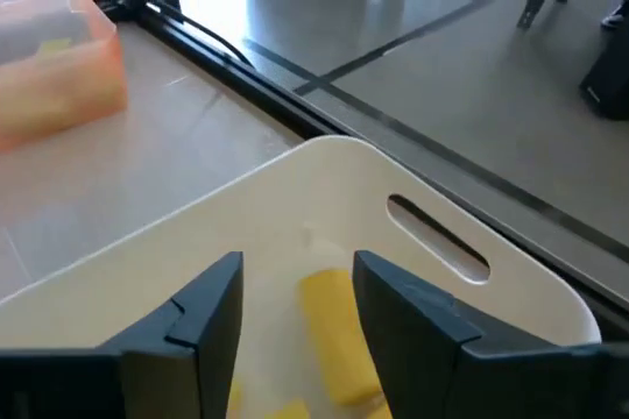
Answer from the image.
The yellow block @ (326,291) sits 82 mm from the gripper's fingertips.
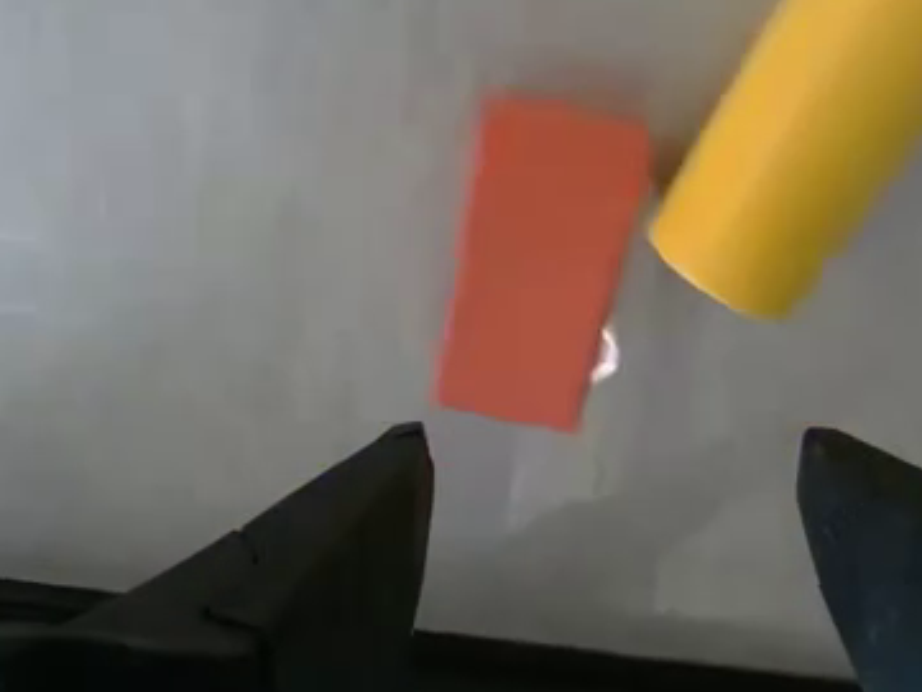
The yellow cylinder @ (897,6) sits 74 mm from the gripper's fingertips.
